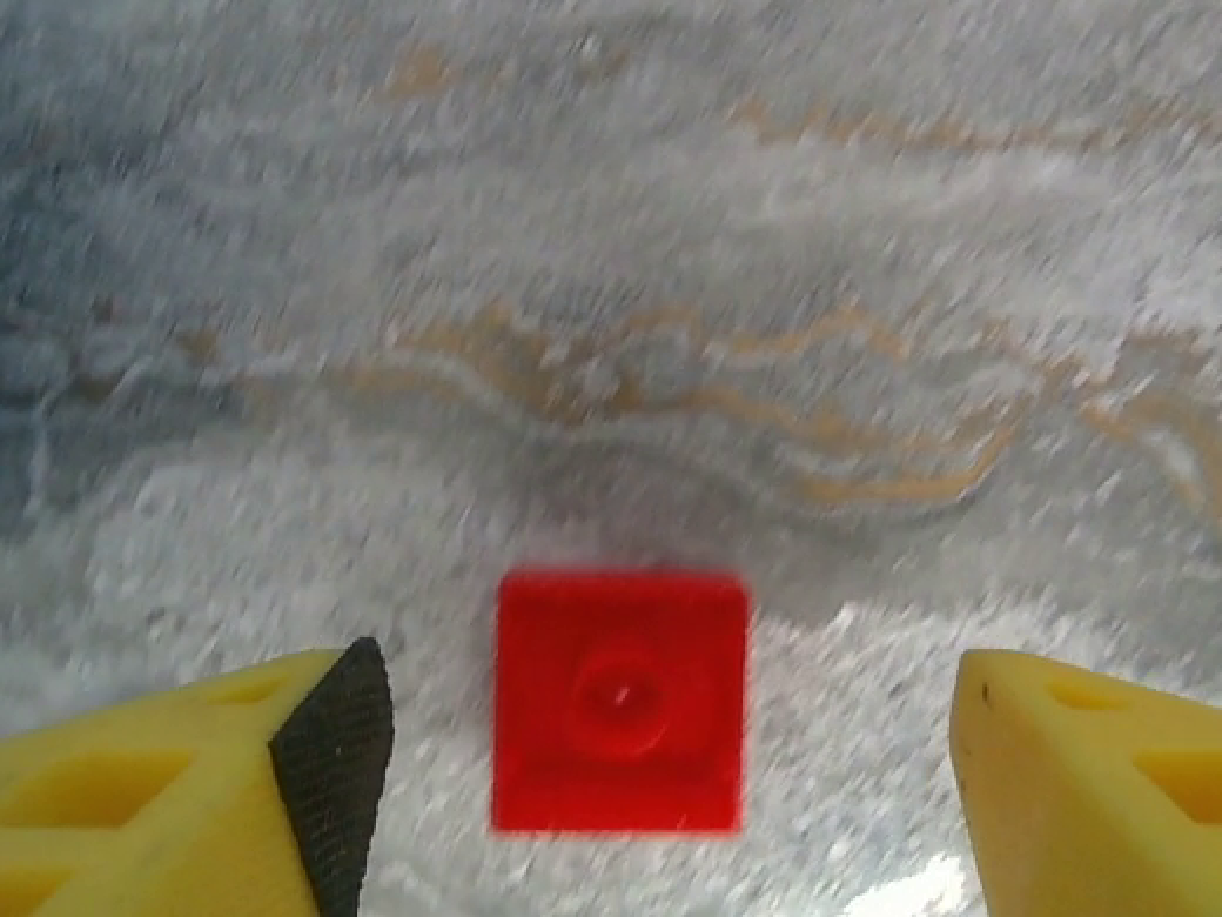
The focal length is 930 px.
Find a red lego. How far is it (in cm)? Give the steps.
Location: (621, 664)
Edge pixels: (617, 834), (624, 573)
Size in pixels = √((624 − 617)² + (834 − 573)²) = 261 px
Real size ≈ 3.2 cm
Distance = focal length × real size / size in pixels = 930 × 3.2 / 261 = 11.4 cm
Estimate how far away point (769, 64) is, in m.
0.131
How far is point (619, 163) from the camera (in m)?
0.130
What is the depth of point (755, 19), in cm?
13.1
